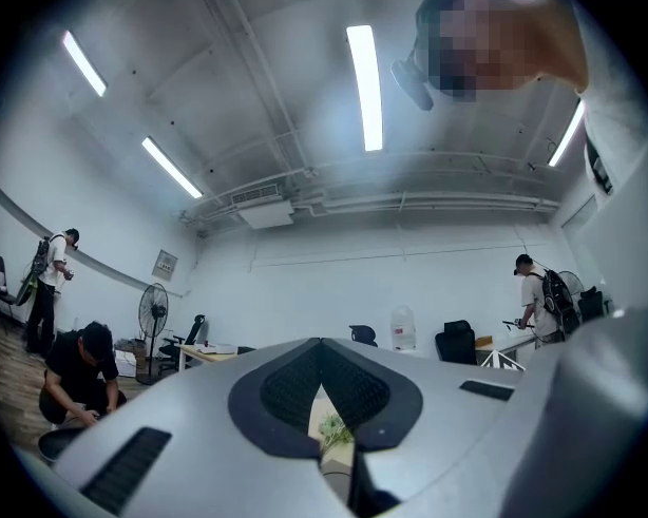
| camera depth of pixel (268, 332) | 2228mm |
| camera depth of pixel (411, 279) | 2104mm |
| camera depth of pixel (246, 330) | 2319mm |
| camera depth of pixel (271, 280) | 2607mm |
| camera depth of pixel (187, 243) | 3130mm |
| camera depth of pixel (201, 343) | 2378mm |
